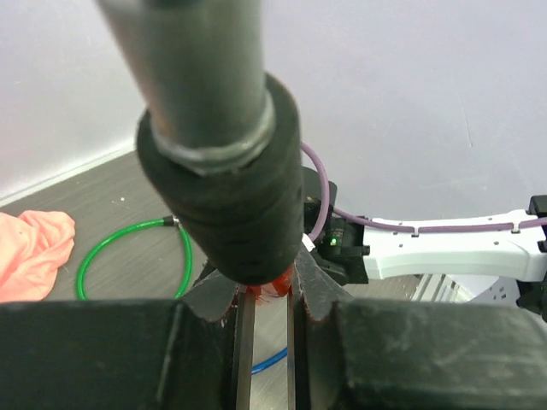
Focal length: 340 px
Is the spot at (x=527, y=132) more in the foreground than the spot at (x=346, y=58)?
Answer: yes
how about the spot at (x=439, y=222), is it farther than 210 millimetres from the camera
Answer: yes
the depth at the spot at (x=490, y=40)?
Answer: Maybe 569 millimetres.
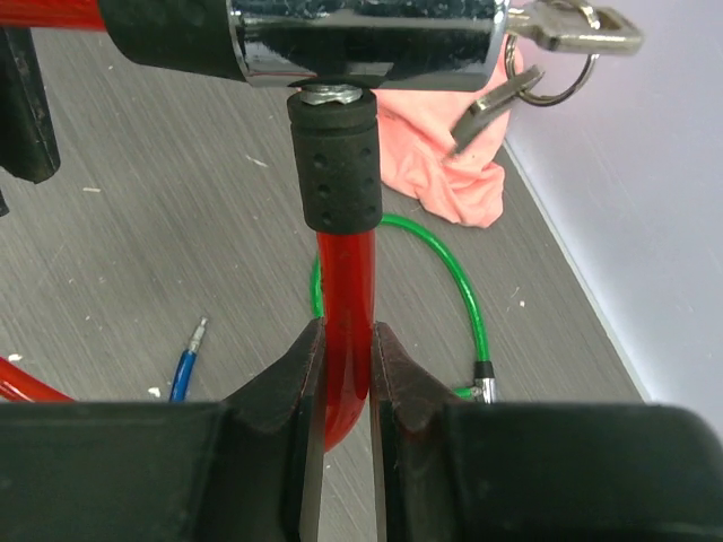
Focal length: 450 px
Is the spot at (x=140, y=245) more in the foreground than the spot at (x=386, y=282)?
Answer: yes
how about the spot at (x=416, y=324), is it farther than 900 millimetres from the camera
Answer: no
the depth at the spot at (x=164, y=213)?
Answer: Maybe 411 millimetres.
